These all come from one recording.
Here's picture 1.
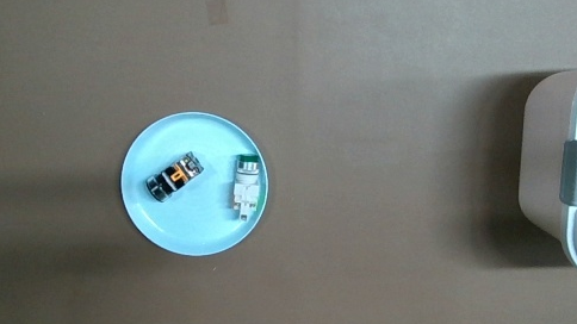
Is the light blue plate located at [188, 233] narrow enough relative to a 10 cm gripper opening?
No.

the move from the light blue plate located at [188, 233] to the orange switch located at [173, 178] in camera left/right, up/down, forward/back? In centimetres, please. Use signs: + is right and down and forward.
(-1.3, -7.4, -4.6)

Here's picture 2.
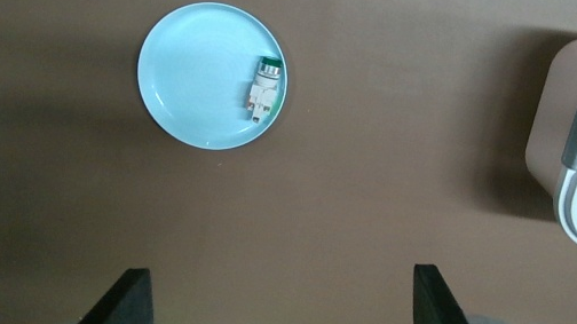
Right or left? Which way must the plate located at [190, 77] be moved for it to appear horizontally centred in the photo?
right

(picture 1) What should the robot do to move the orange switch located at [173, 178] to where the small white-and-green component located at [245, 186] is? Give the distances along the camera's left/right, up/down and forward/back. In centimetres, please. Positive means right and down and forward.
(8.7, 1.0, 0.4)

